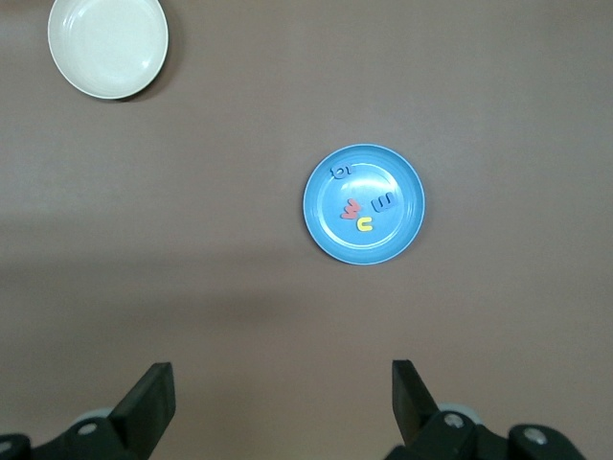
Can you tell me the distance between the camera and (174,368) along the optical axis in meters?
0.667

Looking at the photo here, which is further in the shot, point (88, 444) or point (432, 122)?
point (432, 122)

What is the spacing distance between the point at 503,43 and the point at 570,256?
1.216 feet

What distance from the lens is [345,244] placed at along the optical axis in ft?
2.064

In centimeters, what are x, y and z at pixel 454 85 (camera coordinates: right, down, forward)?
(24.0, -23.9, 60.5)

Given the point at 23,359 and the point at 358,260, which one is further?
the point at 23,359

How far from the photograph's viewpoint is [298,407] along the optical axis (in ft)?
2.181

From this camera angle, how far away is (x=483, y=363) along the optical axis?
0.645 meters

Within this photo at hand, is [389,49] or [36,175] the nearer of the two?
[389,49]

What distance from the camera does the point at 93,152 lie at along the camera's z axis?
637 millimetres

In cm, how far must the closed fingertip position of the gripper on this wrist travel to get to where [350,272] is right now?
48.3

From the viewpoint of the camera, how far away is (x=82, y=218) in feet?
2.128

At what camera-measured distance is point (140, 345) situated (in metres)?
0.666

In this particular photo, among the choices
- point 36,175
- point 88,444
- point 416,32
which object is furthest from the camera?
point 36,175

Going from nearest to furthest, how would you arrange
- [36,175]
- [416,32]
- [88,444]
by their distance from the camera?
[88,444], [416,32], [36,175]

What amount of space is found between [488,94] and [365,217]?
0.930 feet

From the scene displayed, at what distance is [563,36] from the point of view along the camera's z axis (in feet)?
1.940

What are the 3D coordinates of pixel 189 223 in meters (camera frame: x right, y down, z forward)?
(-0.207, -0.013, 0.642)

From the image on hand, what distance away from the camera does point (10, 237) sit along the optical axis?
657 millimetres

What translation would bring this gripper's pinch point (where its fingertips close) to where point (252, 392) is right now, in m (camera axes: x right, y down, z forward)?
(-0.090, 0.230, 0.502)

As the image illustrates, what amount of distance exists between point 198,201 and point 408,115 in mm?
382

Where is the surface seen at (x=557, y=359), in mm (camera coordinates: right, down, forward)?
(434, 223, 639)

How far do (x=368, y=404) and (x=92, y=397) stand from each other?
507mm

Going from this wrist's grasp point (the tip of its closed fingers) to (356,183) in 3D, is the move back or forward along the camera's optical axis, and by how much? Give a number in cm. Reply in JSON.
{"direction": "forward", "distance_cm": 45.8}

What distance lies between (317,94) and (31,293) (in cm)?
62.2

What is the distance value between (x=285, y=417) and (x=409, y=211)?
1.403 feet

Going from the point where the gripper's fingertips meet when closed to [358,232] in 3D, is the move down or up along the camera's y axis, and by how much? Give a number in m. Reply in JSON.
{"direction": "up", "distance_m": 0.058}
